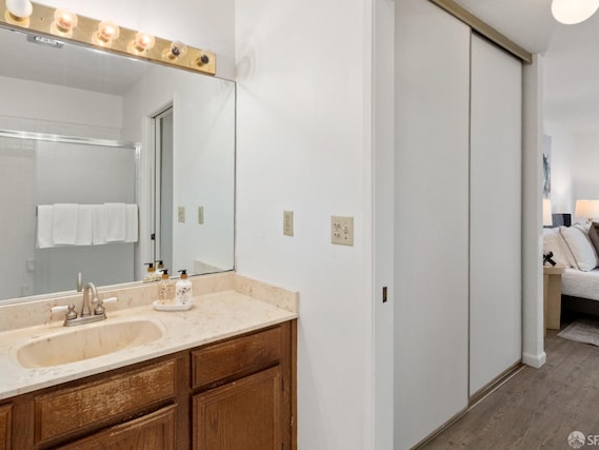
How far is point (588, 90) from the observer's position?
371 centimetres

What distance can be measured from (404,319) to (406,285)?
166 mm

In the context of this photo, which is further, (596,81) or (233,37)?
(596,81)

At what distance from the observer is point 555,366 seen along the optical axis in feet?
9.10

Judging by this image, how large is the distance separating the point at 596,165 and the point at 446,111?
18.0 ft

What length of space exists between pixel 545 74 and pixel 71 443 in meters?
4.18

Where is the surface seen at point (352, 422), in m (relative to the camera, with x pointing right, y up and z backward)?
(0.20, -0.75, -1.38)

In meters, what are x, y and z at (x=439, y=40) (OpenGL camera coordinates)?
(0.73, 0.96, -1.88)

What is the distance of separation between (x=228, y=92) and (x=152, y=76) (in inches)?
15.7

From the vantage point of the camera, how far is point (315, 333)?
1529 millimetres

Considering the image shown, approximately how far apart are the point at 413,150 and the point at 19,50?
1725 millimetres

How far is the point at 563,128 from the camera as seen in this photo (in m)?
5.49

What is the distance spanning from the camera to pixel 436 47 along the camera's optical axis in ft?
6.11

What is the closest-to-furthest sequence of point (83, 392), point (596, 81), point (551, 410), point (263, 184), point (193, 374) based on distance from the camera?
1. point (83, 392)
2. point (193, 374)
3. point (263, 184)
4. point (551, 410)
5. point (596, 81)

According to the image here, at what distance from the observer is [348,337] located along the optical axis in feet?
4.57

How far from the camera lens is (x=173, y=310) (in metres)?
1.61

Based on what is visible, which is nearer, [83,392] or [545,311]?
[83,392]

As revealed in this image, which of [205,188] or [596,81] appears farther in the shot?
[596,81]

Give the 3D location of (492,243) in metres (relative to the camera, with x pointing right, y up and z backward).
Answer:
(1.28, -0.13, -2.40)

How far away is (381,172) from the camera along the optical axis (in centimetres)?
132

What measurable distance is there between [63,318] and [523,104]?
10.6 feet

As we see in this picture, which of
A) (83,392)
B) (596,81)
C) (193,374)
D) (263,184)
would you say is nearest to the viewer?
(83,392)

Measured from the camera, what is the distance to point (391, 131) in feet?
4.46
